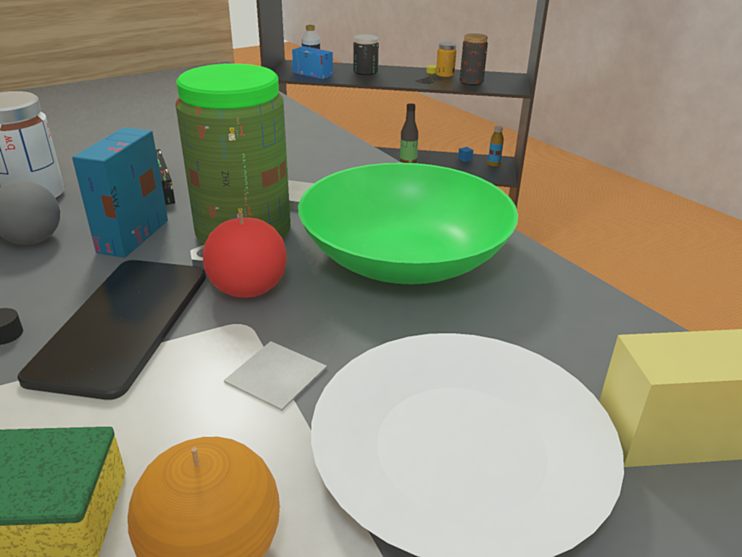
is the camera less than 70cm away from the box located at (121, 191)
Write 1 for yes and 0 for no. 1
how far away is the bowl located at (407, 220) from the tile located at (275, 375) That's roughly 24.0cm.
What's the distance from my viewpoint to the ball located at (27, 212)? 55.1cm or so.
